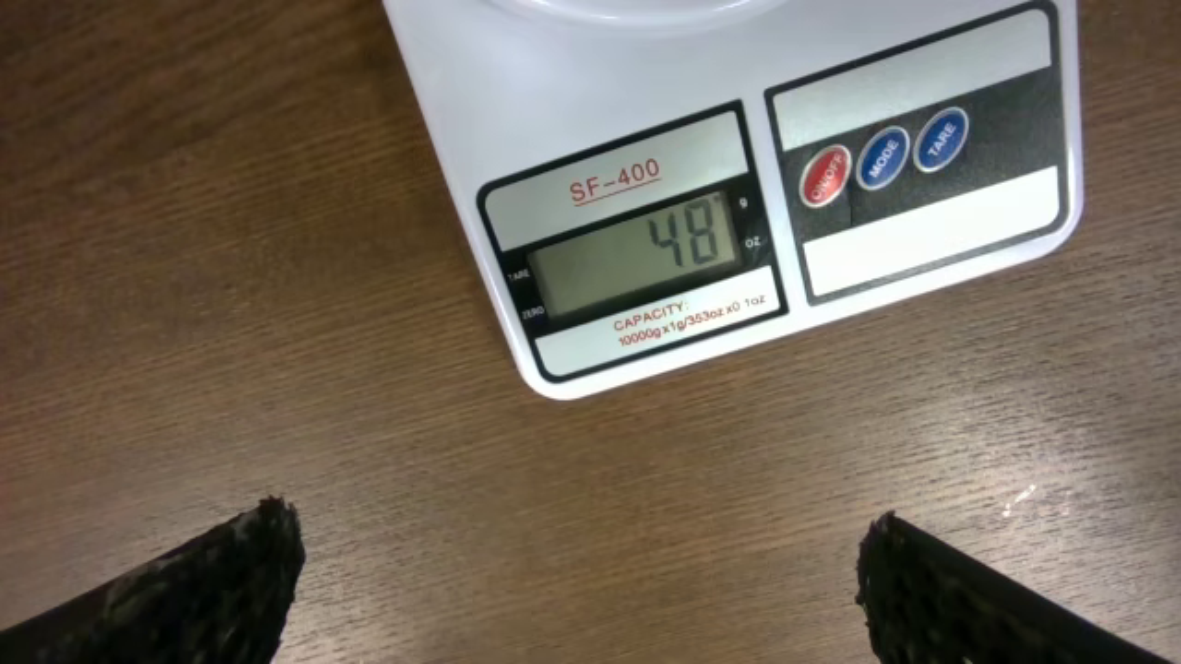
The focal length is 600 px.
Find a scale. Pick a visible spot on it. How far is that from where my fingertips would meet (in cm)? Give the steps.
Where the fingertips would meet: pixel (585, 545), depth ≈ 9.5 cm
Scale: pixel (740, 168), depth ≈ 14.8 cm
Ahead = object depth - fingertip depth = 14.8 - 9.5 = 5.3 cm
Right of the fingertips ≈ 3.8 cm
Down from the fingertips ≈ -7.4 cm
Straight-line distance = sqrt(ahead^2 + right^2 + down^2) = sqrt(5.3^2 + 3.8^2 + (-7.4)^2) = 9.9 cm
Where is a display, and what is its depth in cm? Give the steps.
Pixel: (670, 242)
Opposite edges: (540, 287), (731, 225)
Size in the image = sqrt((731 - 540)^2 + (287 - 225)^2) = 201 px
Real size ≈ 5.1 cm
Distance from the camera = focal length * real size / size in the image = 600 * 5.1 / 201 = 15.2 cm
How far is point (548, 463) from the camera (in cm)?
18.7
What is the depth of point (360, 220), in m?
0.173
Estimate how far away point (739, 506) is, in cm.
18.8
